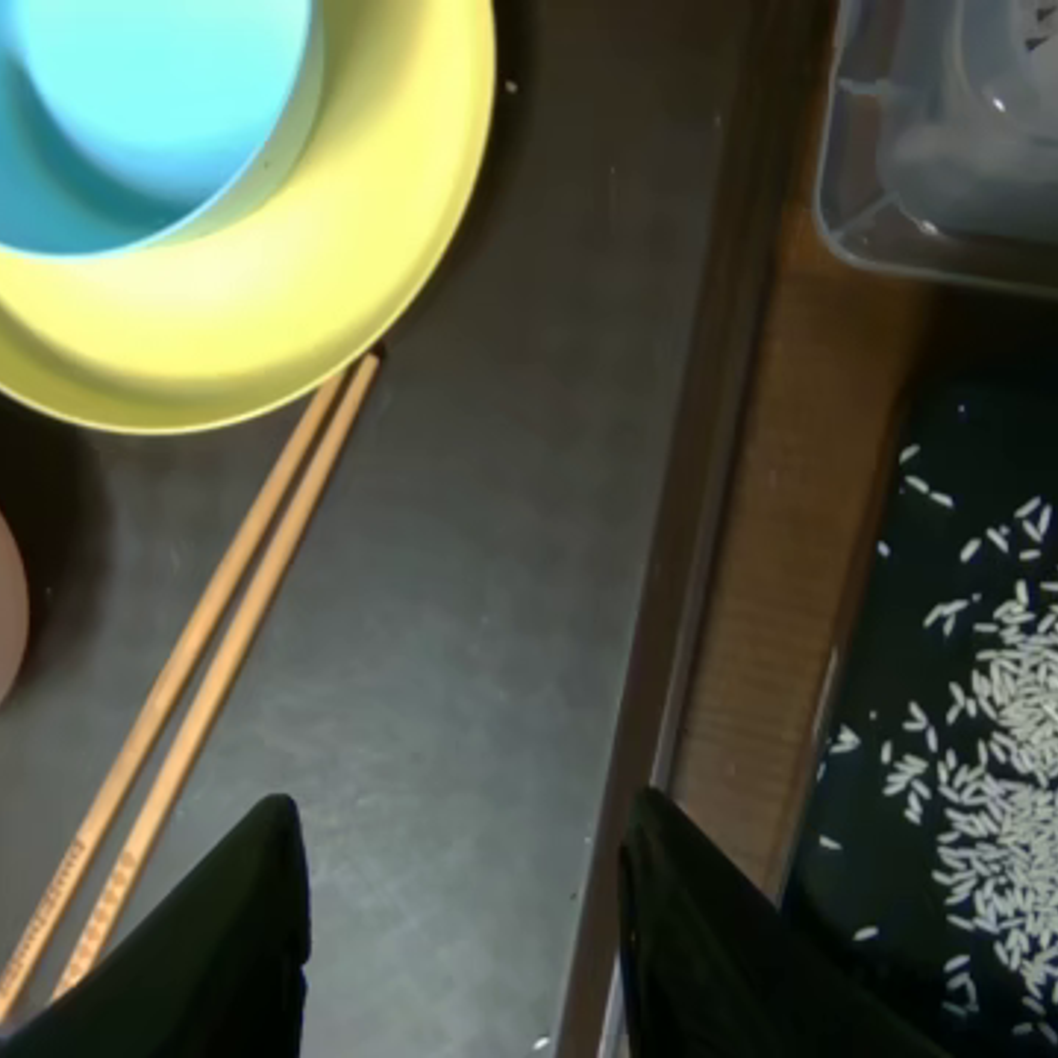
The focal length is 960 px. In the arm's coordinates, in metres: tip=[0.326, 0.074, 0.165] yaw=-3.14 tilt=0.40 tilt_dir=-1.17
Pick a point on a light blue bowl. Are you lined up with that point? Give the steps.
Light blue bowl: at (89, 121)
Going straight down, the gripper lands at: (549, 613)
Gap right in the picture ≈ -0.133 m
Gap up in the picture ≈ 0.139 m
Picture right, in the arm's axes = (cos(yaw), sin(yaw)) = (cos(-3.14), sin(-3.14)) = (-1.000, -0.002)
Picture up, in the arm's axes = (-sin(yaw), cos(yaw)) = (0.002, -1.000)
Move = gap right · picture right + gap up · picture up = -0.133 · (-1.000, -0.002) + 0.139 · (0.002, -1.000) = (0.133, -0.139) m
New position = tip + move = (0.326, 0.074) + (0.133, -0.139) = (0.459, -0.065) m
Distance to move = √(0.133² + (-0.139)²) = 0.192 m
Lined up (within 0.02 m)? 0.192 ≥ 0.02, so no
